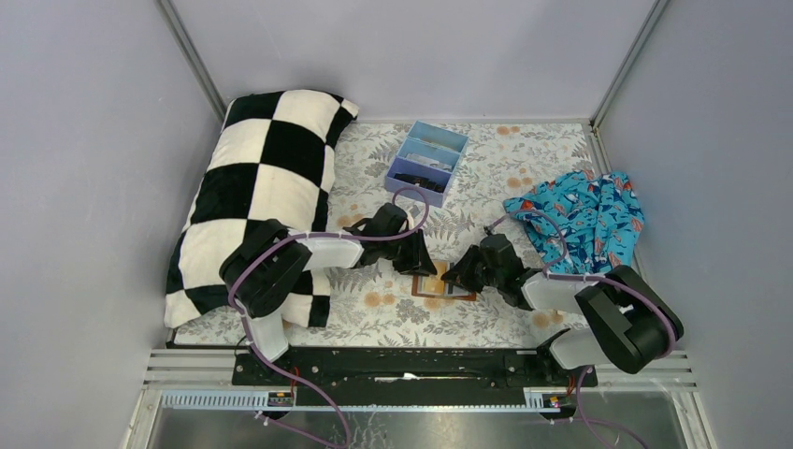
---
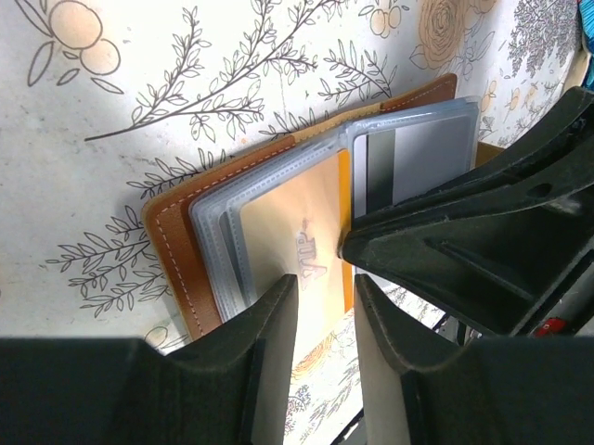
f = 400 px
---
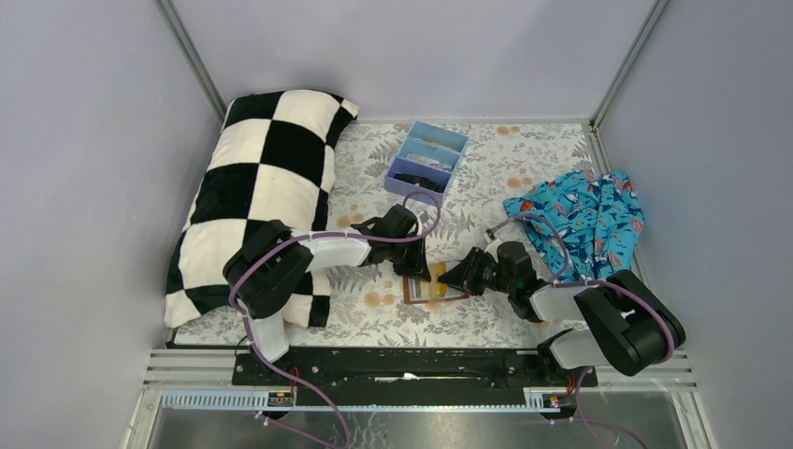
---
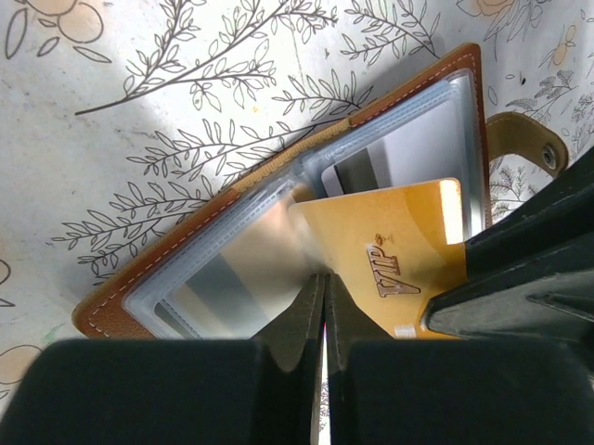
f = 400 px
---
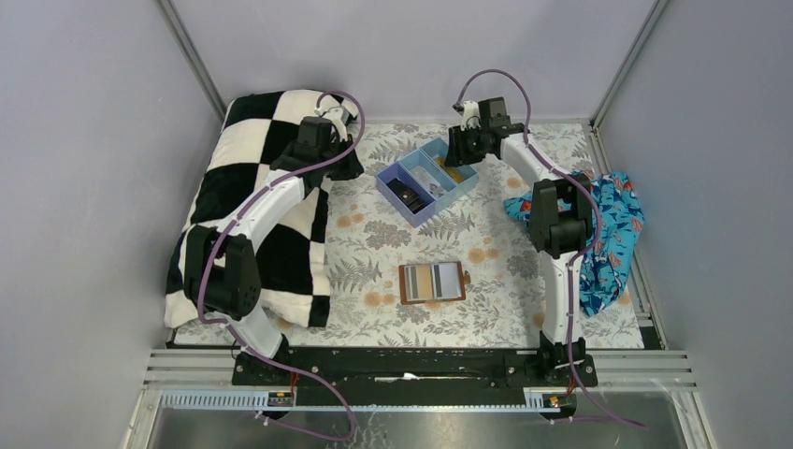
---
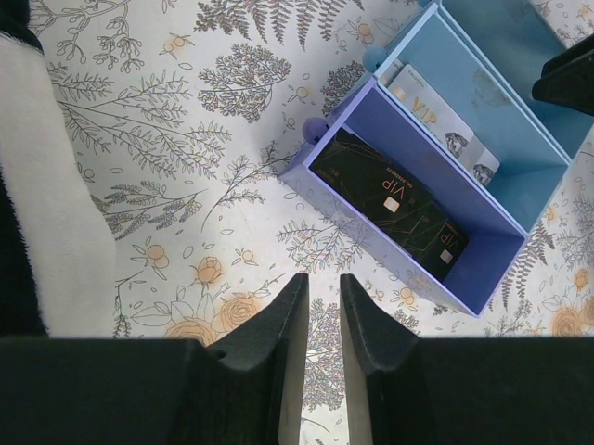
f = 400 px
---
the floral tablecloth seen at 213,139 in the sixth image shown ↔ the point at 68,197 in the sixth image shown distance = 12.6 cm
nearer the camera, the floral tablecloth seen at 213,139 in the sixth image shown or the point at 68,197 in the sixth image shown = The point at 68,197 in the sixth image shown
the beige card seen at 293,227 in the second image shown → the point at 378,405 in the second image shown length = 7.9 cm
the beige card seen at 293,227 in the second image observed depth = 14.5 cm
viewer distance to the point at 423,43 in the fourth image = 14.5 cm
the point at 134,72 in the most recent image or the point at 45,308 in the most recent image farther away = The point at 134,72 in the most recent image
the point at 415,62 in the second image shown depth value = 17.7 cm
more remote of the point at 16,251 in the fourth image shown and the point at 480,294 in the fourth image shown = The point at 480,294 in the fourth image shown
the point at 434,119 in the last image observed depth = 32.8 cm
